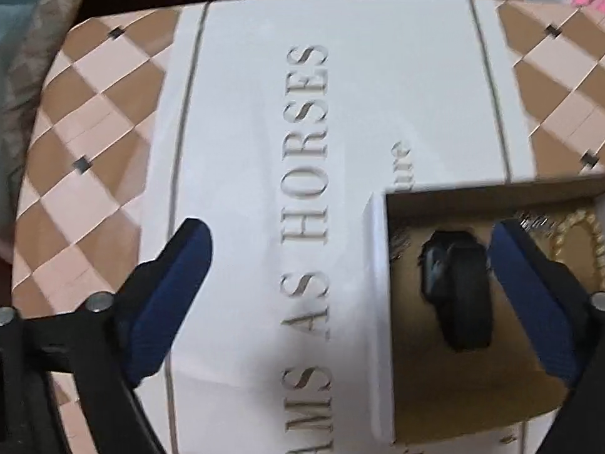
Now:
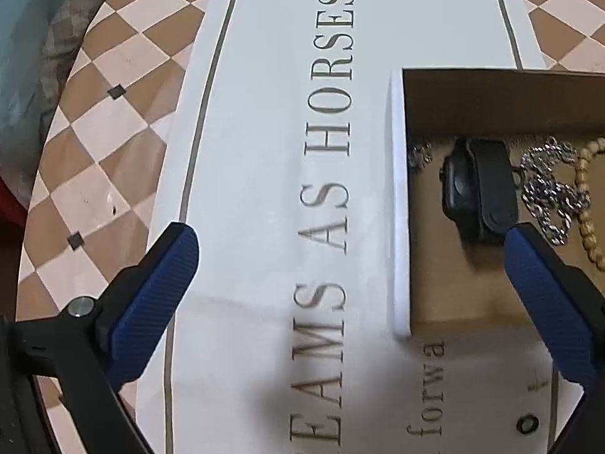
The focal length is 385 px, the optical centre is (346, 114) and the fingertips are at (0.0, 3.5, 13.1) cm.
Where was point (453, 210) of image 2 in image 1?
[431, 296]
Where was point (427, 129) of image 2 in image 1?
[405, 217]
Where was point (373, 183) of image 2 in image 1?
[352, 270]
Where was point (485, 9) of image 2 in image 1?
[467, 66]
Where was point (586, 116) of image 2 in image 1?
[566, 195]
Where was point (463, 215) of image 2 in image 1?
[441, 301]
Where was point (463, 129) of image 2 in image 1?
[441, 212]
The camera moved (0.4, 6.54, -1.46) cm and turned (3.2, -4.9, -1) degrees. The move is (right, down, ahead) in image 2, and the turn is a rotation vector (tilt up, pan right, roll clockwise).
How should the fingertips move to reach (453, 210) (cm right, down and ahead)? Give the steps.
In image 1: (431, 296)
Lens distortion: too large to triangulate
Estimated depth: about 20.4 cm
Right of the camera: about 5.9 cm
Down from the camera: about 5.3 cm
Offset = (right, down, depth) - fingertips = (5.9, 5.3, 20.4) - (0.0, 3.5, 13.1) = (5.9, 1.8, 7.3) cm
Between the fingers? no
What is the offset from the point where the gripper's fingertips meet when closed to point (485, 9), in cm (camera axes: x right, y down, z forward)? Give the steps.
In image 1: (467, 66)
Lens distortion: too large to triangulate
Estimated depth: about 29.0 cm
Right of the camera: about 11.2 cm
Down from the camera: about -8.5 cm
Offset = (right, down, depth) - fingertips = (11.2, -8.5, 29.0) - (0.0, 3.5, 13.1) = (11.2, -12.0, 15.9) cm
Between the fingers? no
